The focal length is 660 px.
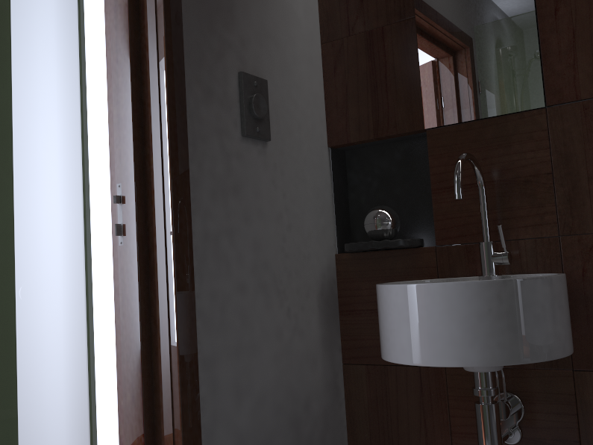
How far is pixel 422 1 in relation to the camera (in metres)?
1.81

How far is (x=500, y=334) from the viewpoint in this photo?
1.30 meters

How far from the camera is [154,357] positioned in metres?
1.42

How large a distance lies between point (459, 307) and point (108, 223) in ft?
7.63

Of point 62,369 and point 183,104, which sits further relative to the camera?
point 183,104

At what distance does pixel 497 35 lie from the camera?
169cm

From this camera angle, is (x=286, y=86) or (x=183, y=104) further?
(x=286, y=86)

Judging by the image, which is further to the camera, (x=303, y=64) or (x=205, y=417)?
(x=303, y=64)

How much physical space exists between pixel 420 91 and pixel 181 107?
70cm

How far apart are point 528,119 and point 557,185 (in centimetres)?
18

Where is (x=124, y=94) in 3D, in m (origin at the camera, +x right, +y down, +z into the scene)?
(-0.38, -0.28, 1.45)

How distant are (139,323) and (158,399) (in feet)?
0.54

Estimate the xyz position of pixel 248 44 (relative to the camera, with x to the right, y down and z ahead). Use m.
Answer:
(-0.12, -0.46, 1.69)

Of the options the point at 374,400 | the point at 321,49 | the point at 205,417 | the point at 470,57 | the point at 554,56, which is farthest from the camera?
the point at 321,49

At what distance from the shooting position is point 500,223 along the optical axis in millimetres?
1678

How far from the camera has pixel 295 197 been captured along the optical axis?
70.9 inches

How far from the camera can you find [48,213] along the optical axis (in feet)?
0.94

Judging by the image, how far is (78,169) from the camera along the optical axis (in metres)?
0.30

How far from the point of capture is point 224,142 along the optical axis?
1.57 meters

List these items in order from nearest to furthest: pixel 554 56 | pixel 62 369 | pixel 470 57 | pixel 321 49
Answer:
pixel 62 369 < pixel 554 56 < pixel 470 57 < pixel 321 49

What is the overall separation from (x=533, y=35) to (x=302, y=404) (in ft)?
3.63

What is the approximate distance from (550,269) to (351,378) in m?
0.64

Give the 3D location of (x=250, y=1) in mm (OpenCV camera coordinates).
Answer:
(-121, -576, 1713)
